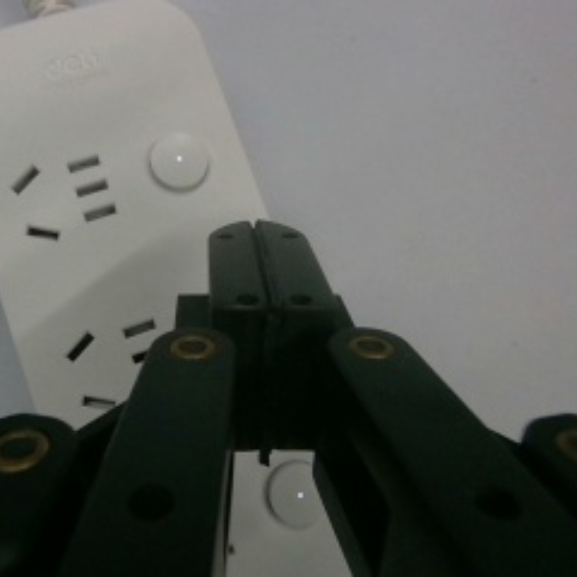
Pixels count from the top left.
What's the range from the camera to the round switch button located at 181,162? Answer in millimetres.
It's about 129 millimetres away.

